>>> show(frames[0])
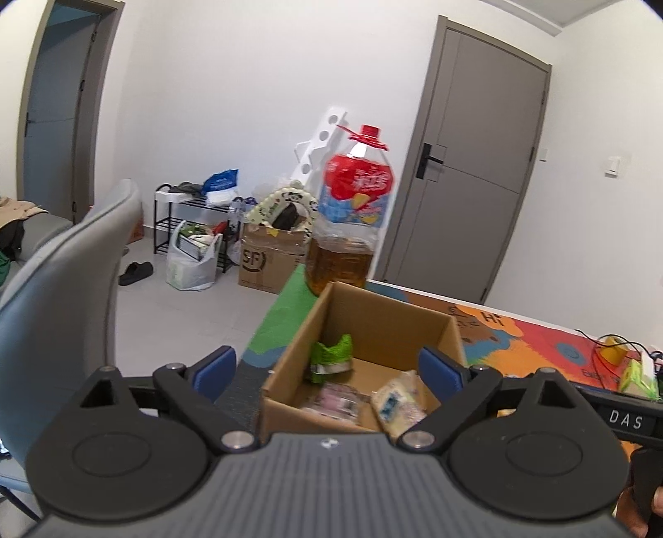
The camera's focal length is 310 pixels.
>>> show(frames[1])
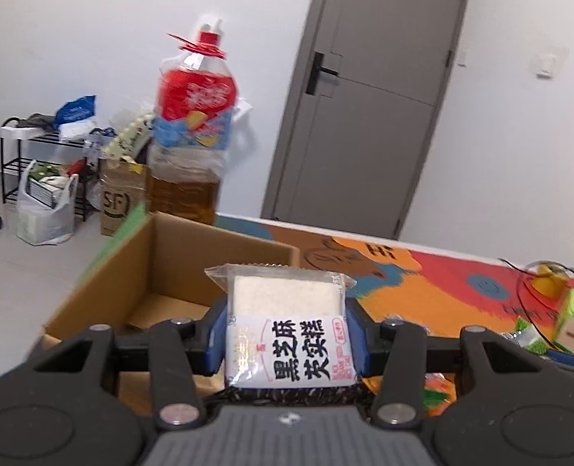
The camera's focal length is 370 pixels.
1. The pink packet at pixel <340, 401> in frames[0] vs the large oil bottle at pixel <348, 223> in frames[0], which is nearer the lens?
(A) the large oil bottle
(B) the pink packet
B
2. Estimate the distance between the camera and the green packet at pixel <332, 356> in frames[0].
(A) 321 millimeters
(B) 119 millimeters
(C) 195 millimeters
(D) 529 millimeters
A
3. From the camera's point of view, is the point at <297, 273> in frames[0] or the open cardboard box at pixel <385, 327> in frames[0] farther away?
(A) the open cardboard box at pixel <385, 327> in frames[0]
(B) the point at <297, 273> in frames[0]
B
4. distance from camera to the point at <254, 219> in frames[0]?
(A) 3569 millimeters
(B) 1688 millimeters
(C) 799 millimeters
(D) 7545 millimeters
B
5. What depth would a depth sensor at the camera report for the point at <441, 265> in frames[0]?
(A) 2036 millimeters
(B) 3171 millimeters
A
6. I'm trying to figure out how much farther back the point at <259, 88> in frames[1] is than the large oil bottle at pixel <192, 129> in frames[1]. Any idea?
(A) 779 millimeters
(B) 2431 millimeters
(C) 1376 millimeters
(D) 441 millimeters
C
